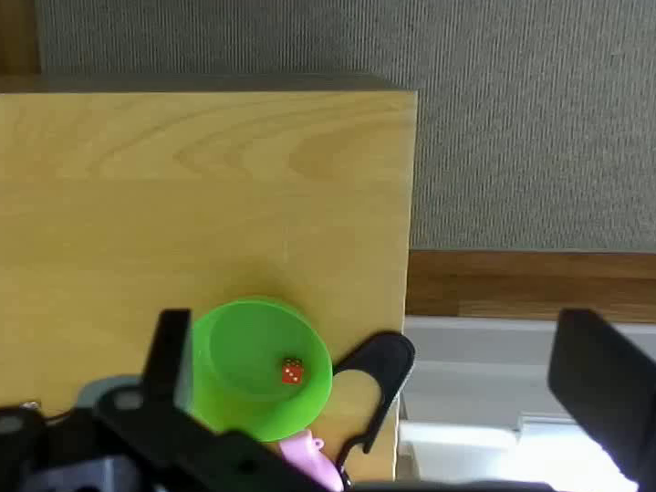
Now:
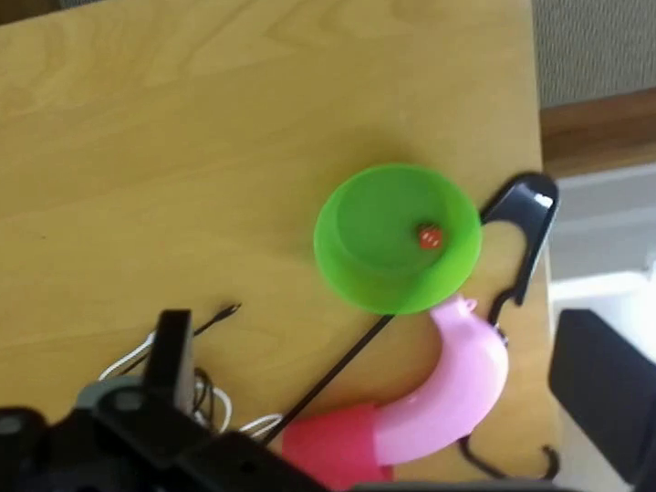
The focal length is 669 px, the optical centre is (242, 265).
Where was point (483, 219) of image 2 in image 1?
[339, 367]
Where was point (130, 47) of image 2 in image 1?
[47, 141]
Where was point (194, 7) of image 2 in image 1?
[113, 119]
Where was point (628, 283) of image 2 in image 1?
[497, 440]
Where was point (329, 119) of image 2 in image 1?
[219, 244]
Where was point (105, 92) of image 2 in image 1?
[17, 175]
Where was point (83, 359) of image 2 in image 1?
out of view
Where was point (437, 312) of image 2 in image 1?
[286, 445]
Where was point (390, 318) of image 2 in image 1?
hidden
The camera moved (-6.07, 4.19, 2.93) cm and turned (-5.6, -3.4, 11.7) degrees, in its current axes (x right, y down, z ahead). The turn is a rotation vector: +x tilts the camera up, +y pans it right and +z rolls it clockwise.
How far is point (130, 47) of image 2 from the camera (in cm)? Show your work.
In image 1: (47, 141)
Lens distortion: small
With the camera's turn undone = (47, 141) rotated by (5.6, 3.4, -11.7) degrees = (58, 114)
Disparity in x = 58 - 130 = -72 px
Pixels from centre = 58 - 242 = -184 px
Depth = (focal length × move right - pixels from centre × move ahead) / disparity = (669 × (-6.07) - (-184) × 2.93) / (-72) = (-4060.83 - (-539.12)) / (-72) = -3521.71 / (-72) = 48.9 cm
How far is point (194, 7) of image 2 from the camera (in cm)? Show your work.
In image 1: (113, 119)
Lens distortion: small
With the camera's turn undone = (113, 119) rotated by (5.6, 3.4, -11.7) degrees = (117, 77)
Disparity in x = 117 - 194 = -77 px
Pixels from centre = 117 - 242 = -125 px
Depth = (focal length × move right - pixels from centre × move ahead) / disparity = (669 × (-6.07) - (-125) × 2.93) / (-77) = (-4060.83 - (-366.25)) / (-77) = -3694.58 / (-77) = 48.0 cm
